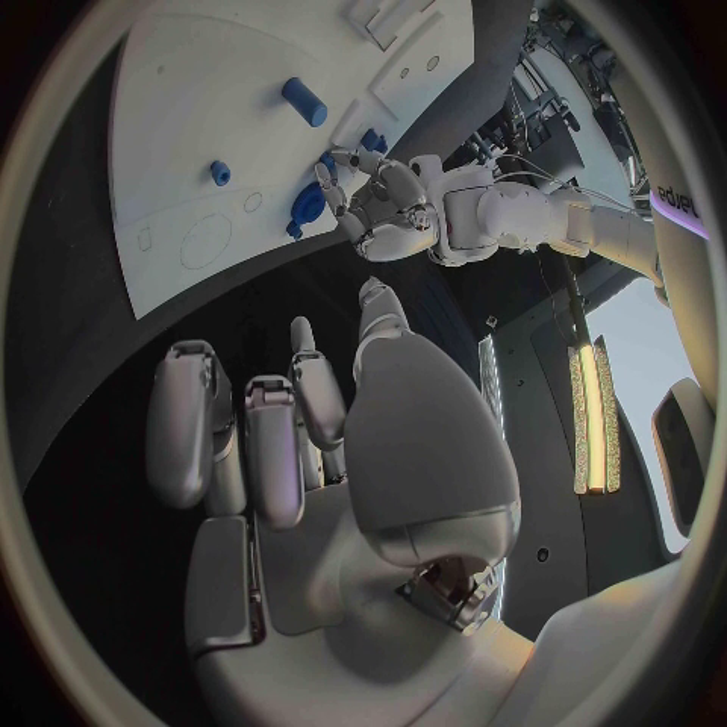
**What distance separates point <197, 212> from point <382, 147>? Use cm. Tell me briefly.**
25.3 cm or so.

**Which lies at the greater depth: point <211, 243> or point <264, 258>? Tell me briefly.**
It would be point <264, 258>.

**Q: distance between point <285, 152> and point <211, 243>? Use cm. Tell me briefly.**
Around 11.3 cm.

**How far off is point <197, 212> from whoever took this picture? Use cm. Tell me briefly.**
About 13.5 cm.

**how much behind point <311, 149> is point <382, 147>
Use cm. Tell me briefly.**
Roughly 5.5 cm farther from the camera.

